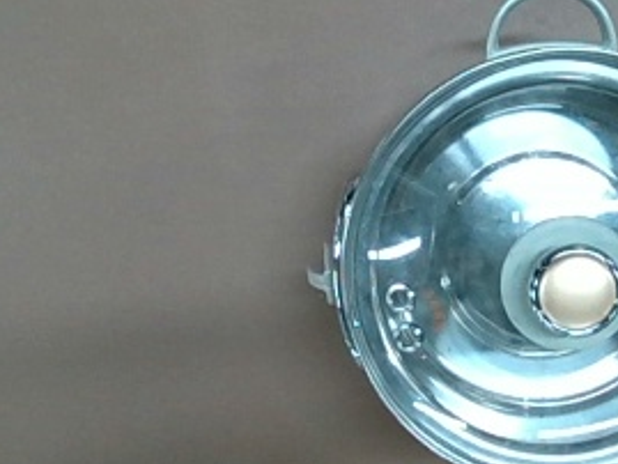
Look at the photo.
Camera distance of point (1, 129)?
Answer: The depth is 63.9 centimetres.
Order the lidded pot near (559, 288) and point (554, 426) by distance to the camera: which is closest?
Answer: The lidded pot near (559, 288) is closer.
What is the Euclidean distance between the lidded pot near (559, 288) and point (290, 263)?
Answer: Somewhere around 24.1 centimetres.
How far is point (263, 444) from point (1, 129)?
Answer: It comes to 27.3 centimetres.
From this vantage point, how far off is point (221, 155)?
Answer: Approximately 61.9 centimetres.
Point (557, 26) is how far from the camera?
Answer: Its depth is about 57.9 centimetres.
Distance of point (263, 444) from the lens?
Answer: Point (263, 444) sits about 63.2 centimetres away.
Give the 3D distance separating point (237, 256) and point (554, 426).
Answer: Looks like 24.3 centimetres.
